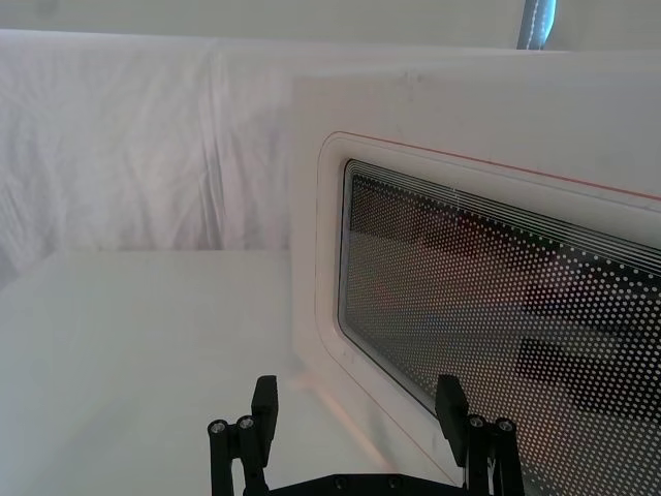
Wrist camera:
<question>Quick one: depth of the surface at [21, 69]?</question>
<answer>About 57.0 centimetres.</answer>
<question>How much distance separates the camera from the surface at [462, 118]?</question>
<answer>About 17.0 centimetres.</answer>
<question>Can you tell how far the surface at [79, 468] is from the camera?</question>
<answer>About 27.5 centimetres.</answer>
